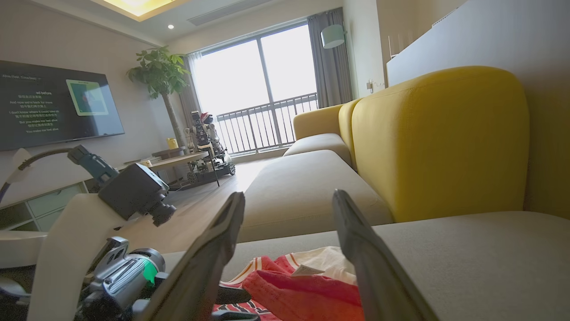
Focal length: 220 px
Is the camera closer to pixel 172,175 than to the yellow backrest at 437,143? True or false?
false
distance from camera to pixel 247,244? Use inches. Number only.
20.4
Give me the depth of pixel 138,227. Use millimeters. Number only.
1761
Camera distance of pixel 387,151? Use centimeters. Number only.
65.2
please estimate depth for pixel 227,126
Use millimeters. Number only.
3469
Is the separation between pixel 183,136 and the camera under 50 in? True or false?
false
